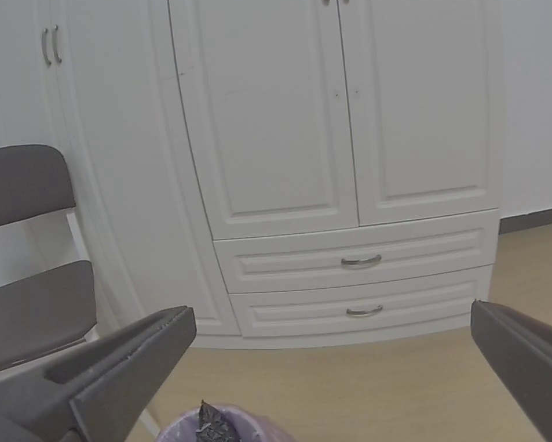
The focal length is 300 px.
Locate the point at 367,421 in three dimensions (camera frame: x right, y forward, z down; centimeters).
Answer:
(21.9, 71.9, 54.0)

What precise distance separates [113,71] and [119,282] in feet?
2.193

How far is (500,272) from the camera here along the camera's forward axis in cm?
105.6

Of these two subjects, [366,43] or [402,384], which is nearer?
[366,43]

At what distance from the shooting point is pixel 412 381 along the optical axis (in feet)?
2.584

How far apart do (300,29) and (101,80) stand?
541 millimetres

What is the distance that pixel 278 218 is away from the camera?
0.786m

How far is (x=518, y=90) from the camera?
96.6 centimetres

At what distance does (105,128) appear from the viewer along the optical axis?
75.5cm

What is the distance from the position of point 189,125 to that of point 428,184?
61.6 cm

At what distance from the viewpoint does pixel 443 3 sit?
48.8cm

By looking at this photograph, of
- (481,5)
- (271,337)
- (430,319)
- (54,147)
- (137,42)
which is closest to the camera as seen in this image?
(481,5)

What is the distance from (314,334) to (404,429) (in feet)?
1.295

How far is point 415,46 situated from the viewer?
1.789 feet

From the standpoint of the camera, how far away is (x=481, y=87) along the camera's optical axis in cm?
55.6

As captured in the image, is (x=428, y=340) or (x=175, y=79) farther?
(x=428, y=340)

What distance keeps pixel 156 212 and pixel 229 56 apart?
0.466 m

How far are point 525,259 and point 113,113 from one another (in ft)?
5.376

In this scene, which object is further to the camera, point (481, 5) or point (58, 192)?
point (58, 192)

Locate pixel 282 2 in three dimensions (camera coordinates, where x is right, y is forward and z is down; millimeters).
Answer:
(0, 552, -474)

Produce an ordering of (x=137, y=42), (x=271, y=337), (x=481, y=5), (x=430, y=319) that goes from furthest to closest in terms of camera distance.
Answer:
(x=271, y=337) > (x=430, y=319) > (x=137, y=42) > (x=481, y=5)

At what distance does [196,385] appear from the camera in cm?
93.4

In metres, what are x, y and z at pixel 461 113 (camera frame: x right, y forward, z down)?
(0.437, 0.593, -0.243)
